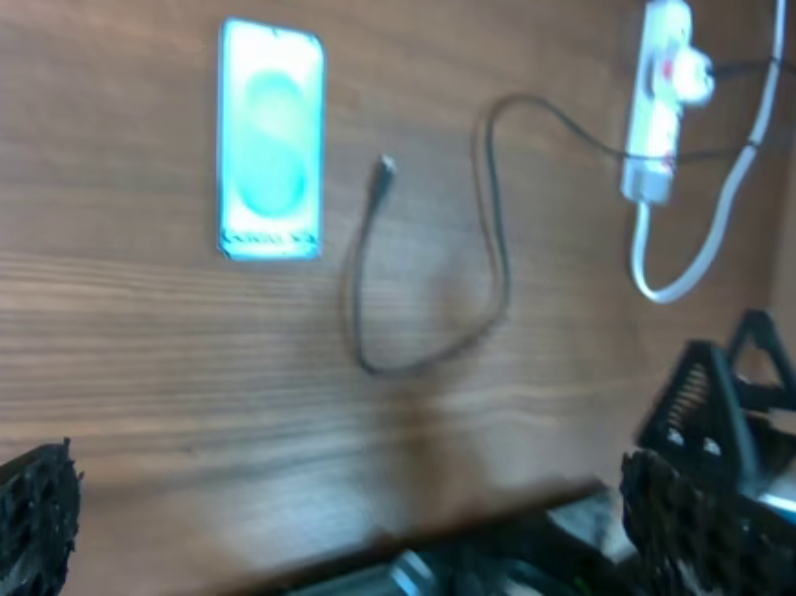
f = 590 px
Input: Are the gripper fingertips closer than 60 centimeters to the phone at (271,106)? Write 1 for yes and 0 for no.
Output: 1
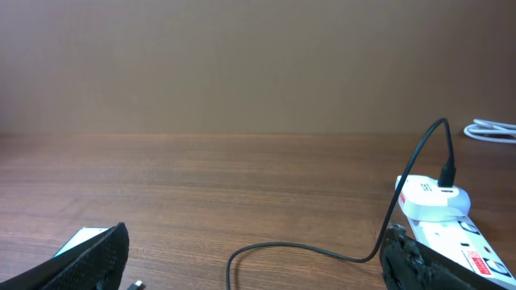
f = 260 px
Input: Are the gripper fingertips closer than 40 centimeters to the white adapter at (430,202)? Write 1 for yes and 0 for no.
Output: 1
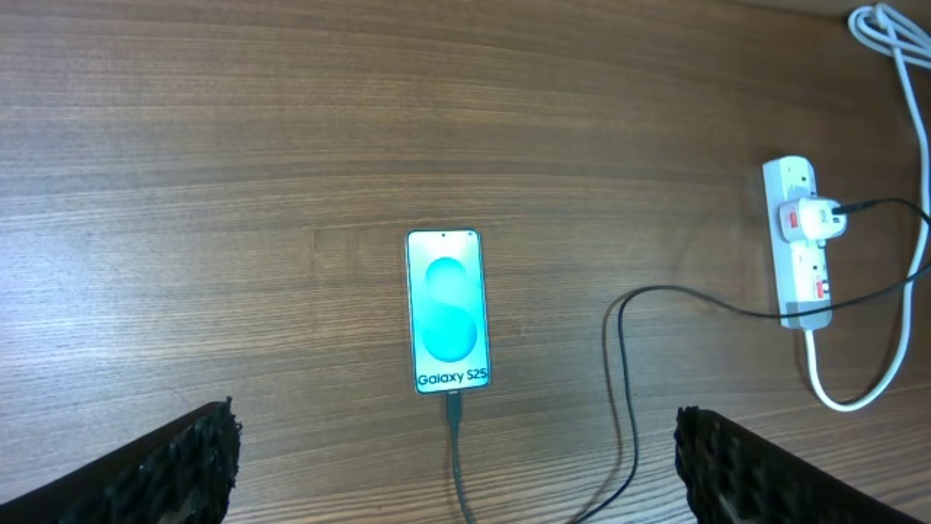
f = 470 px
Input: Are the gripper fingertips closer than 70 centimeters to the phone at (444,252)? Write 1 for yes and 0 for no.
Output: 1
